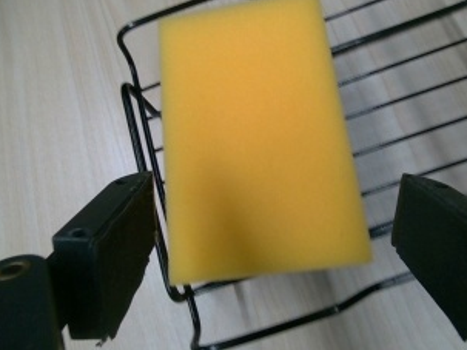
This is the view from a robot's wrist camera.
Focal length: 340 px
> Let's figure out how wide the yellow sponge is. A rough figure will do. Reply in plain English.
About 3 in, judging by the image.
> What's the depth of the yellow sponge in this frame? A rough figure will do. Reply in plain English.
Approximately 5 in.
